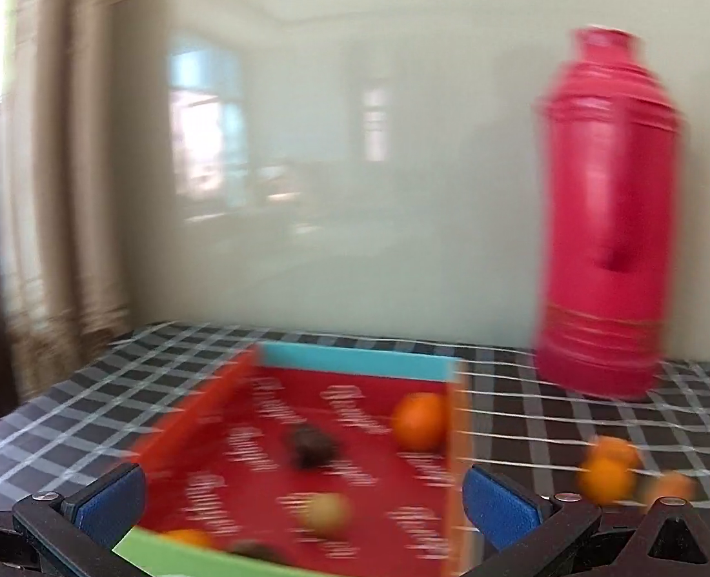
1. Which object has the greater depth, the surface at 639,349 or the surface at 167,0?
surface at 167,0
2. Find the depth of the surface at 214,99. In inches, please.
23.6
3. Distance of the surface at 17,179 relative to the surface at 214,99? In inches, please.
11.3
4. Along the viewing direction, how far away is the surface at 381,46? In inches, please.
21.2
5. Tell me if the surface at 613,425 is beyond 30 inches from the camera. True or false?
false
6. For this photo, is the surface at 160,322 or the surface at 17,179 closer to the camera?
surface at 17,179
